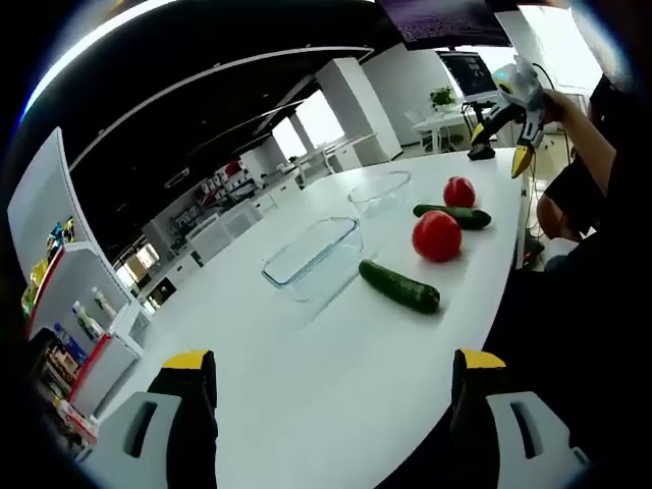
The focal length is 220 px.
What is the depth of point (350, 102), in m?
3.40
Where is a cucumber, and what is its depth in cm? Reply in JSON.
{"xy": [418, 295], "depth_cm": 22.7}
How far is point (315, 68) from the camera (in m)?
3.37
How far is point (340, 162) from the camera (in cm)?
297.0
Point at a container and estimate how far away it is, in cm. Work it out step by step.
Pixel: (385, 199)
Endpoints: (353, 203), (410, 185)
Size in the image = sqrt((410 - 353)**2 + (203 - 185)**2) = 60 px
Actual size ~ 13.3 cm
Distance from the camera = focal length * actual size / size in the image = 220 * 13.3 / 60 = 48.8 cm
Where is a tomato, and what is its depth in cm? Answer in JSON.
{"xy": [438, 233], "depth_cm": 26.3}
